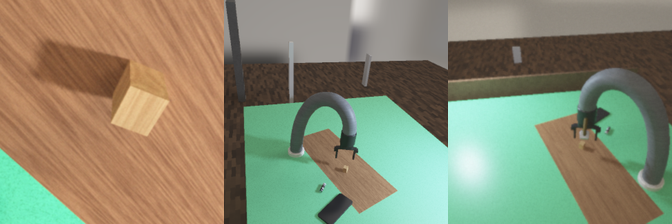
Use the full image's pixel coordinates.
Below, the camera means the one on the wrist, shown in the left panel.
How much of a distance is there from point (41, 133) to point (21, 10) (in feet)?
0.248

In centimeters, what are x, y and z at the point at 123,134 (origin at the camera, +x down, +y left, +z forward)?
(1.4, -0.7, 18.3)

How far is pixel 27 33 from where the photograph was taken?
149 millimetres

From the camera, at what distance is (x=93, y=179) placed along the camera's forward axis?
20.7cm

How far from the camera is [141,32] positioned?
14.7 centimetres

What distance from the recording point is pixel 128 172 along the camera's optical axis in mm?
201

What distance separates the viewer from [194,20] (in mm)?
142

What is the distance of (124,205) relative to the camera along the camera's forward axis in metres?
0.221

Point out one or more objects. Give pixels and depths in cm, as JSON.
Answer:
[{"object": "block", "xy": [139, 98], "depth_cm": 13.5}]

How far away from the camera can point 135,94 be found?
0.134 metres

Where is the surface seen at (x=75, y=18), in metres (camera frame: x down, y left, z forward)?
(-0.046, 0.018, 0.144)

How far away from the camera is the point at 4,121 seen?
7.15 inches
